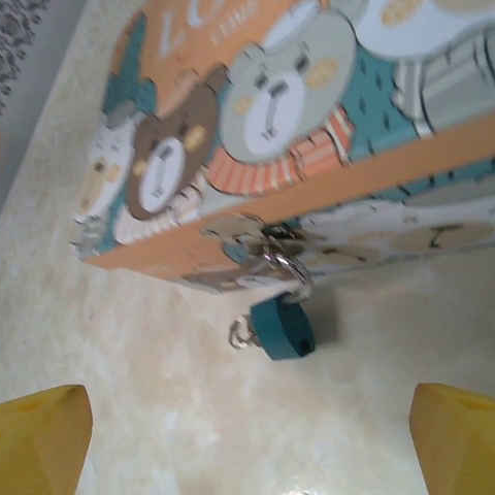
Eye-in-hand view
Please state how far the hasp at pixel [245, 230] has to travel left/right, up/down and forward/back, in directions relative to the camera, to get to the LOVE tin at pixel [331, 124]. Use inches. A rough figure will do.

Right by 1 inch; up by 1 inch; back by 1 inch.

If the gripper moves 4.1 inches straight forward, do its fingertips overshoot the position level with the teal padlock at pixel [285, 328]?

Yes.

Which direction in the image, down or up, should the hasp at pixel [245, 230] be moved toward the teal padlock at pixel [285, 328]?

Down.

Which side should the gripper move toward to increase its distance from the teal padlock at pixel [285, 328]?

Left.

